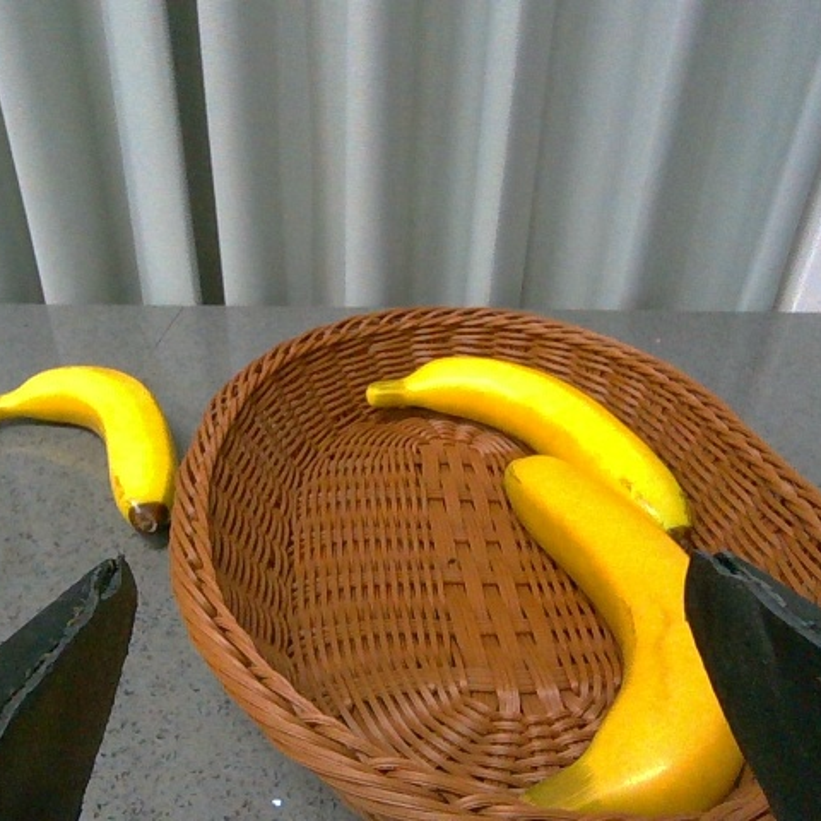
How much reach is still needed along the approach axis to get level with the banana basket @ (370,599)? Something like 6 in.
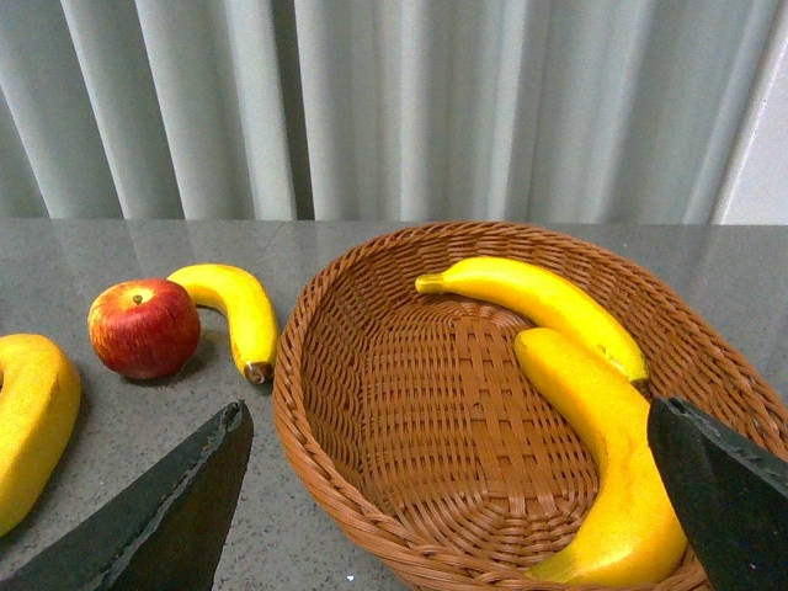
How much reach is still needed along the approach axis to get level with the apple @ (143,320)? Something like 8 in.
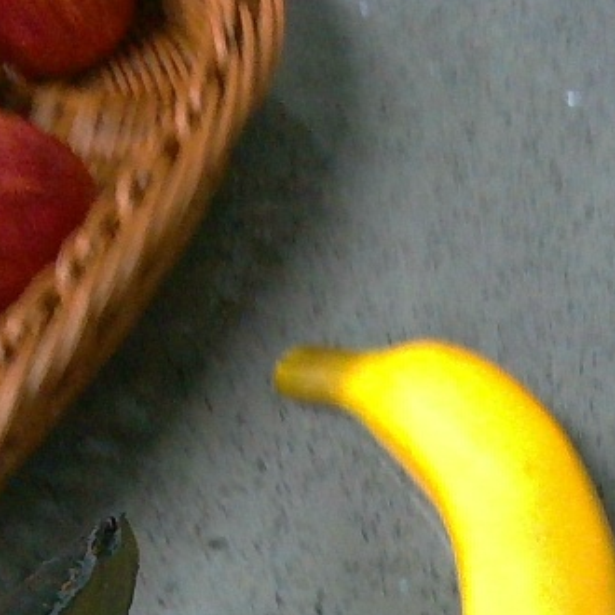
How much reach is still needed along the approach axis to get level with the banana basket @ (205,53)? Something like 5 in.
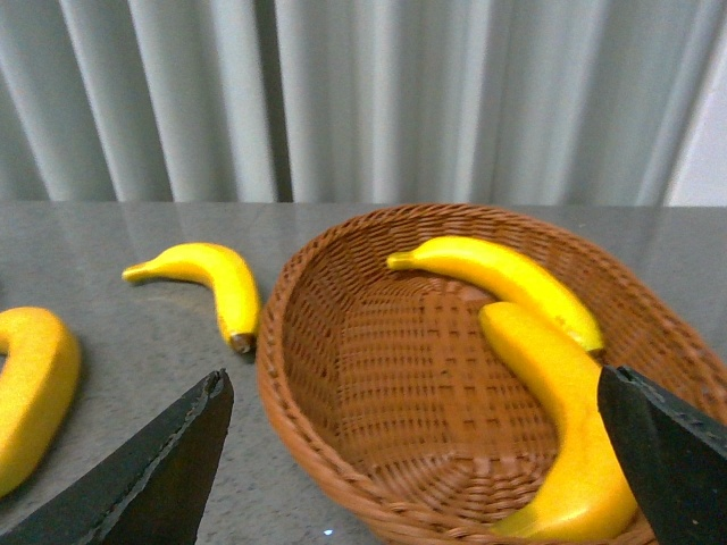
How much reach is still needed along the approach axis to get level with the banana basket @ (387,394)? Something like 6 in.
